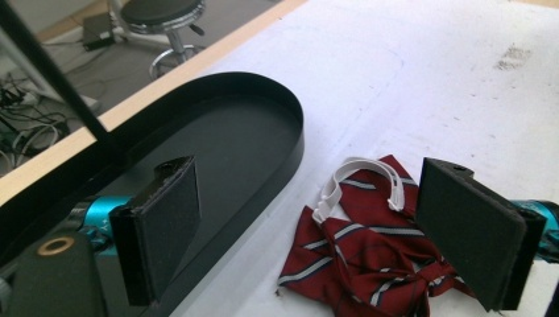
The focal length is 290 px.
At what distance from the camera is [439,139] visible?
255 mm

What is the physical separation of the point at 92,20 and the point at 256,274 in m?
2.48

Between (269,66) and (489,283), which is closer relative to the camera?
(489,283)

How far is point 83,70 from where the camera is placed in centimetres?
169.7

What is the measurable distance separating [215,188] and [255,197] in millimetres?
53

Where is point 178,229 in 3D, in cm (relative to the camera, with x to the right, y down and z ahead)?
(-2.9, 2.0, 8.2)

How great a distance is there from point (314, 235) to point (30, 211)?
0.751 ft

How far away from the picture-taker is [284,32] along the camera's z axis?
40.2cm

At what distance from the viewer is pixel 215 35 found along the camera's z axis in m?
1.77

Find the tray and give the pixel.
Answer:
(290, 152)

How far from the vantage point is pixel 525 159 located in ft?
0.76

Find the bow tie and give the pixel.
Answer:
(368, 243)

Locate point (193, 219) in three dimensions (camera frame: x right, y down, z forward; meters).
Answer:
(-0.028, 0.020, 0.092)

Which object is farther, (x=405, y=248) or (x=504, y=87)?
(x=504, y=87)

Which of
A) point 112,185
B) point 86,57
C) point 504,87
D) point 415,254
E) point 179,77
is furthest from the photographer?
point 86,57

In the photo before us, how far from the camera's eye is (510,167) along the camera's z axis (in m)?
0.23

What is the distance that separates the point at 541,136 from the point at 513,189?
0.229 ft

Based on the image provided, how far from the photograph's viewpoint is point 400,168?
0.23 metres

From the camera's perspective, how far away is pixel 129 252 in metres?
0.07
